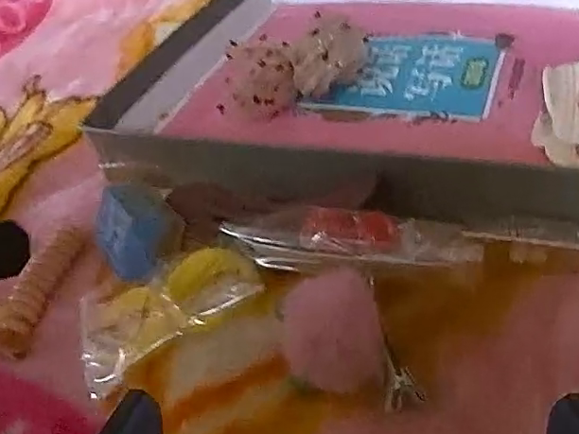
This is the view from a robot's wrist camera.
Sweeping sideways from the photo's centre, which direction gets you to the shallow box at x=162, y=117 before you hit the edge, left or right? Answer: left
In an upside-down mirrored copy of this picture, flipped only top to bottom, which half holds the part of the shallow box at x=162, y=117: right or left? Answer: left
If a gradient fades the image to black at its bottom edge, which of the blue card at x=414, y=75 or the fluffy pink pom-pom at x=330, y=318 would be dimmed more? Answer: the fluffy pink pom-pom
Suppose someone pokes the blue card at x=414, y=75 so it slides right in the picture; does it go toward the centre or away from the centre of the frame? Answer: away from the centre
